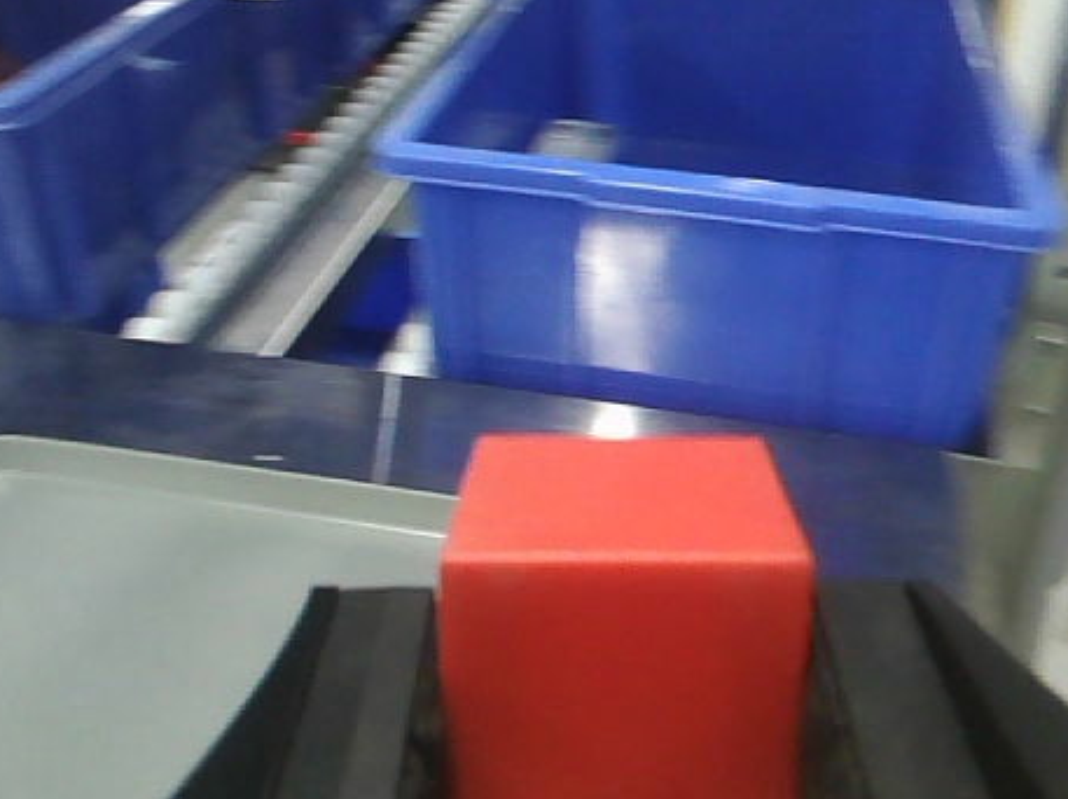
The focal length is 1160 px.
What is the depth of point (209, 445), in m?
0.588
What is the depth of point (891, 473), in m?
0.613
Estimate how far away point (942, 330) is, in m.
0.619
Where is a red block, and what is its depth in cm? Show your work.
Location: (625, 645)
Endpoints: (440, 656), (809, 656)
Span in pixels = 809 - 440 = 369 px
Actual span: about 3.4 cm
Depth = focal length * actual span / span in pixels = 1160 * 3.4 / 369 = 10.7 cm
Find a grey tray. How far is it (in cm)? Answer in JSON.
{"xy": [82, 622], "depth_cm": 47.9}
